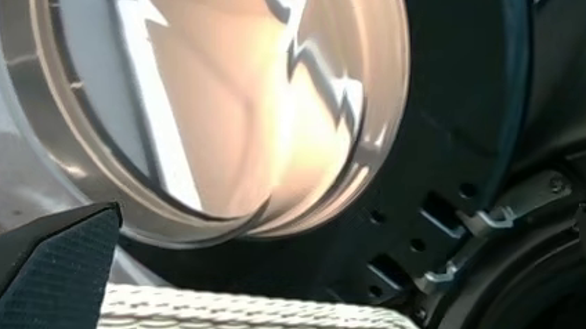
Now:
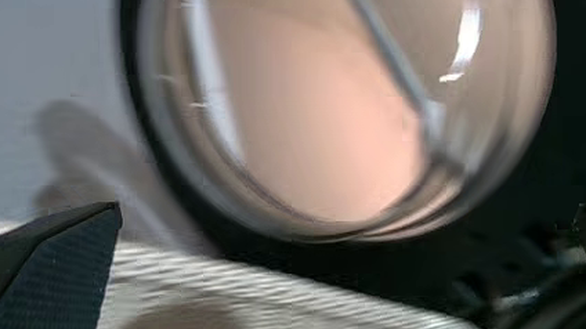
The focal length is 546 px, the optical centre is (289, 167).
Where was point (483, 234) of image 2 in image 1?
[383, 213]
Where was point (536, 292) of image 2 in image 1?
[454, 267]
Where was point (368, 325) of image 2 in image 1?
out of view
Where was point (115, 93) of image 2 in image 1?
hidden
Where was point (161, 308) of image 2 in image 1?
out of view
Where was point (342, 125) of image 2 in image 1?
[212, 117]
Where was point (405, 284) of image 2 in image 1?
[321, 276]
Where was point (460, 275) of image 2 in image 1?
[371, 260]
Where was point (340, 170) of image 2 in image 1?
[220, 166]
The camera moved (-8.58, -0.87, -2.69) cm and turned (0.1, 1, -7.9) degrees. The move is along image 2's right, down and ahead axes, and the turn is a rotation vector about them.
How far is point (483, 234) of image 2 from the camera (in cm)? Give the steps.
In image 1: (383, 213)
Lens distortion: small
With the camera's turn undone = (383, 213) rotated by (-0.1, -1, 7.9) degrees = (366, 226)
Parallax in x = 366 − 483 = -117 px
Pixels from centre = 366 − 289 = 77 px
Depth = (focal length × move right − pixels from centre × move ahead) ÷ parallax = (546 × (-8.58) − 77 × (-2.69)) ÷ (-117) = (-4684.68 − (-207.13)) ÷ (-117) = -4477.55 ÷ (-117) = 38.3 cm
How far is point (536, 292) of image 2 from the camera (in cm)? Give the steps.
In image 1: (454, 267)
Lens distortion: small
With the camera's turn undone = (454, 267) rotated by (-0.1, -1, 7.9) degrees = (428, 288)
Parallax in x = 428 − 536 = -108 px
Pixels from centre = 428 − 289 = 139 px
Depth = (focal length × move right − pixels from centre × move ahead) ÷ parallax = (546 × (-8.58) − 139 × (-2.69)) ÷ (-108) = (-4684.68 − (-373.91)) ÷ (-108) = -4310.77 ÷ (-108) = 39.9 cm
